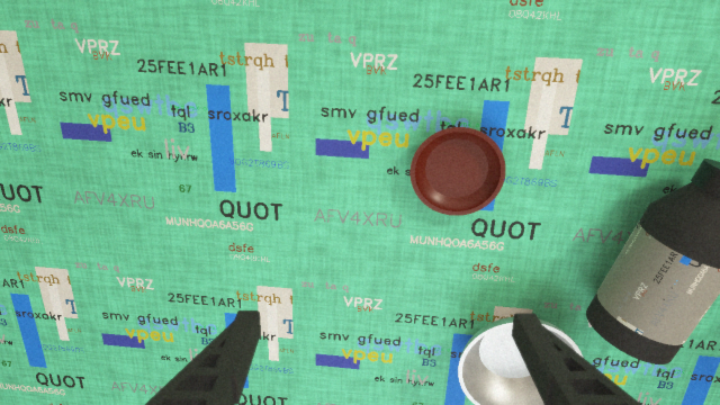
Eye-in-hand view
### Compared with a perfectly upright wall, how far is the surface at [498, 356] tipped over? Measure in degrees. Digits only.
90

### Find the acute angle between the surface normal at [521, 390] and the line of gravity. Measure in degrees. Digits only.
50

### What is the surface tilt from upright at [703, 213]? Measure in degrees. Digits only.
43

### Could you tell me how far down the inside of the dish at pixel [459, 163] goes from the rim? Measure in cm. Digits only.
0.7

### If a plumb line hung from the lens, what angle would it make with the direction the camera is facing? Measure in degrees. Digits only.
24

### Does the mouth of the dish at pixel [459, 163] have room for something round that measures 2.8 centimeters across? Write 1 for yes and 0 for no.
1

